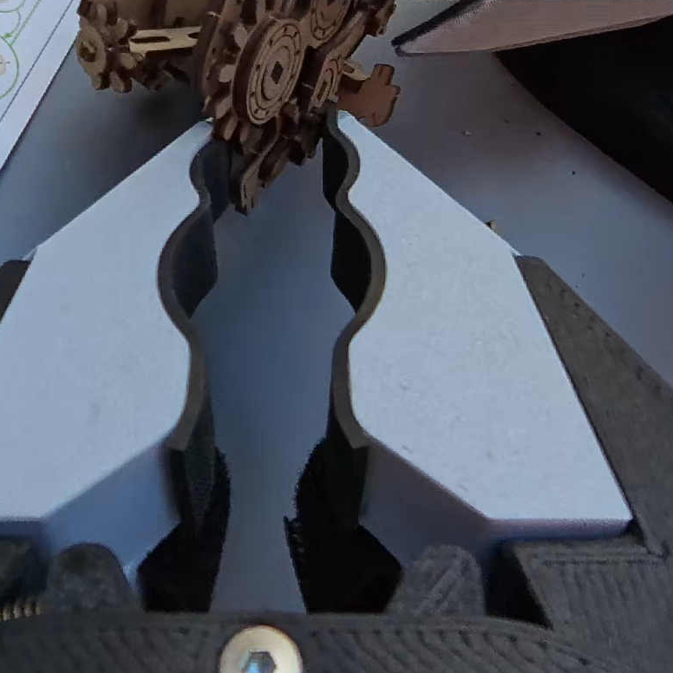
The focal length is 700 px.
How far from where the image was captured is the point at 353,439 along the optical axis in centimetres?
7.6

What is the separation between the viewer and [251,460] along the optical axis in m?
0.161

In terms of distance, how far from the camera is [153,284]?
3.52 inches

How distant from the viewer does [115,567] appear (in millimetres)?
64

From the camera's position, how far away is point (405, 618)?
6.3 cm

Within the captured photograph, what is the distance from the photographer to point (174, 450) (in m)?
0.073

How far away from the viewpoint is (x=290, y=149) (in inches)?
5.58

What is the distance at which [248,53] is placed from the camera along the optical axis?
11.1 cm

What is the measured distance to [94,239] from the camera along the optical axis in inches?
3.75
